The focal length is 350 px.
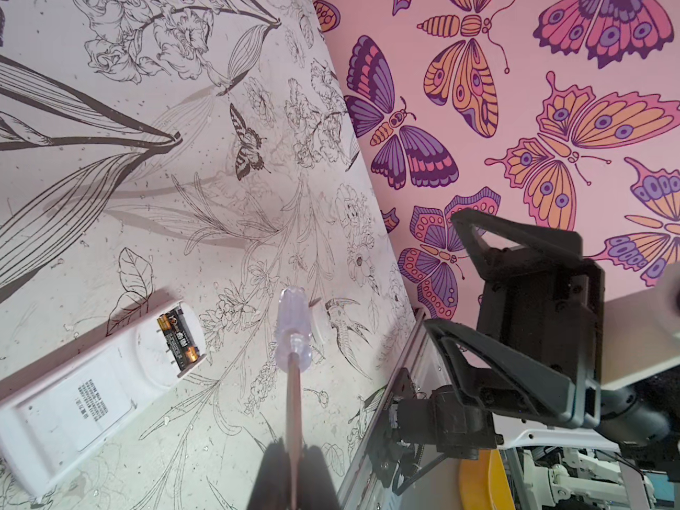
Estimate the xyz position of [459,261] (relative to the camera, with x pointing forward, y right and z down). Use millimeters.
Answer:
(792, 246, 14)

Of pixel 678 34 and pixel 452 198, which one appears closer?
pixel 678 34

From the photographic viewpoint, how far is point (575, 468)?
1.27 m

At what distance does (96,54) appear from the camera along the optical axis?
0.908 ft

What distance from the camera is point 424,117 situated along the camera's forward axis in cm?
73.3

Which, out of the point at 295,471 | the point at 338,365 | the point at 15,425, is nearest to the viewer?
the point at 295,471

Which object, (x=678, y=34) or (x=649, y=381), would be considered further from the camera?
(x=678, y=34)

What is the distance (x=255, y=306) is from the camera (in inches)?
14.81

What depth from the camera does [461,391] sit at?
0.26 meters

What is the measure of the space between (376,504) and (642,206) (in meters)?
0.61

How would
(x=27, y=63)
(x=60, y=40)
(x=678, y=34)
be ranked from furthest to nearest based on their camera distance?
(x=678, y=34) > (x=60, y=40) > (x=27, y=63)

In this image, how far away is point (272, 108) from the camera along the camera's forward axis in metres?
0.49

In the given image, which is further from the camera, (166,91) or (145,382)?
(166,91)

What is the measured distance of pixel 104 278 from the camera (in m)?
0.24

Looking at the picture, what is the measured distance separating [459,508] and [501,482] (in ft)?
0.53

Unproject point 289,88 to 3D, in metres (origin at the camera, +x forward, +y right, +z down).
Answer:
(0.545, -0.081, -0.239)

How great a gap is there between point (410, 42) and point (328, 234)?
408 mm

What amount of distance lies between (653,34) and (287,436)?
2.461ft

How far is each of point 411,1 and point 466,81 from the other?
16.9 cm

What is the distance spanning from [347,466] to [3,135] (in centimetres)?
47.8

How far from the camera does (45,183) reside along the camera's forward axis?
221mm

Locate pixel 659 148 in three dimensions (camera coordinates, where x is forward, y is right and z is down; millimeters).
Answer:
(621, 485, -151)

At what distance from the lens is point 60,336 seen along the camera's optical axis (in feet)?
0.69
